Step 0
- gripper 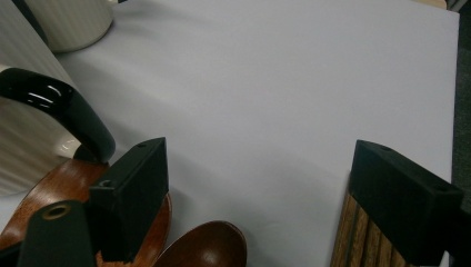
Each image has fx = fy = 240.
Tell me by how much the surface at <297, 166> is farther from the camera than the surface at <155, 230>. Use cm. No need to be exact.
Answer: 4 cm
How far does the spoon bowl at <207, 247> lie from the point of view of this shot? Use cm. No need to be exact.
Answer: 12 cm
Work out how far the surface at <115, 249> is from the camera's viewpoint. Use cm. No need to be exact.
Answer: 7 cm
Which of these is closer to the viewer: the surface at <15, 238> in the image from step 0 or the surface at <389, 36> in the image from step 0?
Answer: The surface at <15, 238> in the image from step 0
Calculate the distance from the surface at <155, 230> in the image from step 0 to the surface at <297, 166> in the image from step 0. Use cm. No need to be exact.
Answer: 10 cm
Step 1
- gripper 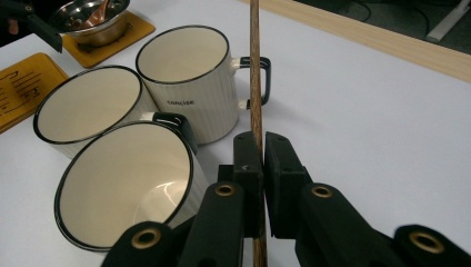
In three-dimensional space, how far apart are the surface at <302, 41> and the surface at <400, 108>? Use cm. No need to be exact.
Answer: 17 cm
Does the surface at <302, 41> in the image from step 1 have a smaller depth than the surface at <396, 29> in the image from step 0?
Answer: No
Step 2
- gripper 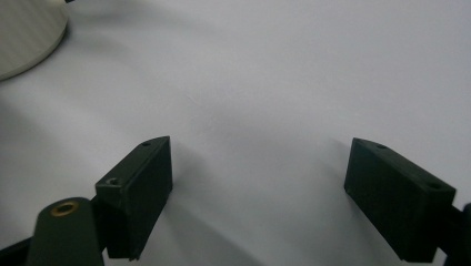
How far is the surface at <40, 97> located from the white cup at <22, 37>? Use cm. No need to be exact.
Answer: 3 cm
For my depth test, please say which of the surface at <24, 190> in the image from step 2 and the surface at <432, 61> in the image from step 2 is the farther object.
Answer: The surface at <432, 61> in the image from step 2
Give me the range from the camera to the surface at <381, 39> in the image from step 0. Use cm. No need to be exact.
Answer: 24 cm
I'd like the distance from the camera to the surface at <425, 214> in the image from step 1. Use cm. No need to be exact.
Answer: 20 cm
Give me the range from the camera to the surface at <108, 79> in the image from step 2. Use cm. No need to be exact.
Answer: 13 cm
